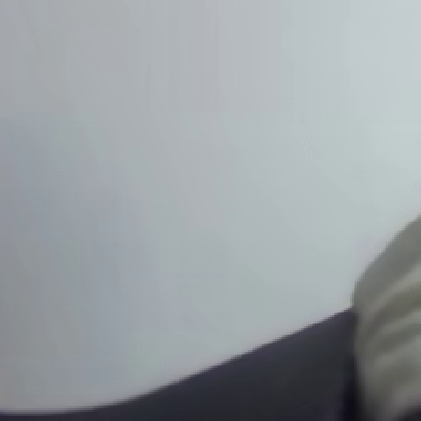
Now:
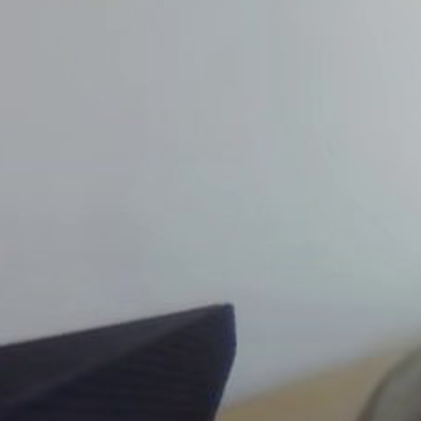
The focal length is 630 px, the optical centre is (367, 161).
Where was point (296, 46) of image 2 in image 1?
[96, 254]
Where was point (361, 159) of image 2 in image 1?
[169, 357]
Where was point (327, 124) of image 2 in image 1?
[132, 327]
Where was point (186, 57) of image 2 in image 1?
out of view
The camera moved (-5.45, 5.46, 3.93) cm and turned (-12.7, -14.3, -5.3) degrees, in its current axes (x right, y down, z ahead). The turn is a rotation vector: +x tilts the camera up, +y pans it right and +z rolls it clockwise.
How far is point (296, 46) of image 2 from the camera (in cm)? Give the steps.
In image 1: (96, 254)
Lens distortion: too large to triangulate
Depth by eye ≈ 66.4 cm
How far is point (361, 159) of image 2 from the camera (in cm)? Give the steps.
In image 1: (169, 357)
Lens distortion: too large to triangulate
Depth by eye ≈ 69.5 cm
